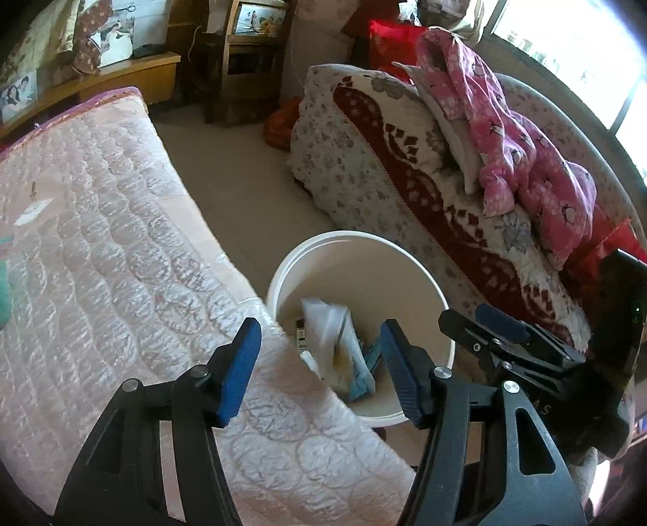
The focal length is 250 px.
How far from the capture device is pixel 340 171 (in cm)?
73.3

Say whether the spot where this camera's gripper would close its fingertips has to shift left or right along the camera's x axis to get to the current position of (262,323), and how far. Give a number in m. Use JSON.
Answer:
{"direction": "left", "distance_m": 0.040}

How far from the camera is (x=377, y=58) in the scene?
0.641 metres

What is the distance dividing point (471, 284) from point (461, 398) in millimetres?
539

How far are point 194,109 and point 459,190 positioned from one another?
1508mm

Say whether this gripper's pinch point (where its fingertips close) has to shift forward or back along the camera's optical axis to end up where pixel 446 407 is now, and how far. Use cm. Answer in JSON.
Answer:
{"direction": "back", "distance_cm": 7.3}

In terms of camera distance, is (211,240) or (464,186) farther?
(464,186)

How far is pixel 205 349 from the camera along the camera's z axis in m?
0.142

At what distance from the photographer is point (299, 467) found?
0.113 m

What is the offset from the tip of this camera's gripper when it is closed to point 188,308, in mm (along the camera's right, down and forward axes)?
(-91, -4, 23)

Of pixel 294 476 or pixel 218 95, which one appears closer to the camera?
pixel 294 476

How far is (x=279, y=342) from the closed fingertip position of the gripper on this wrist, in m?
0.047

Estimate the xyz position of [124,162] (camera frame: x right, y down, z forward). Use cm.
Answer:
(-23.8, -12.4, 21.3)

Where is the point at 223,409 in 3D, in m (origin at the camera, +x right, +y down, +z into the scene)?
(-0.031, 0.046, 0.065)

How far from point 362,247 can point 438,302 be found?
0.148m

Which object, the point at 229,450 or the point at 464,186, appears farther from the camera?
the point at 464,186

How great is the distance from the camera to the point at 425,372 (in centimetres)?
7.7

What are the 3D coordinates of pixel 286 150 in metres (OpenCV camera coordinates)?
(-0.163, -0.548, 1.106)

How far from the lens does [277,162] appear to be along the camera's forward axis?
1.039 meters

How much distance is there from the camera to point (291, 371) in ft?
0.506

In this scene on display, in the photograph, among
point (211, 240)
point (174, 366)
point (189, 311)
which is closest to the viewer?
point (174, 366)

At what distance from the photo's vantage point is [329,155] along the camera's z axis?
73.7cm

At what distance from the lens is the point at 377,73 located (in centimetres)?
54.0

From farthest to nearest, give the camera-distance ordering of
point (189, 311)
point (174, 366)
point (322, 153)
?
point (322, 153) → point (189, 311) → point (174, 366)

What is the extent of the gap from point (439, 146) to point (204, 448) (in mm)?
668

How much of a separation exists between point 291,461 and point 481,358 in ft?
0.431

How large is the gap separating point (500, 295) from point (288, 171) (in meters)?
0.914
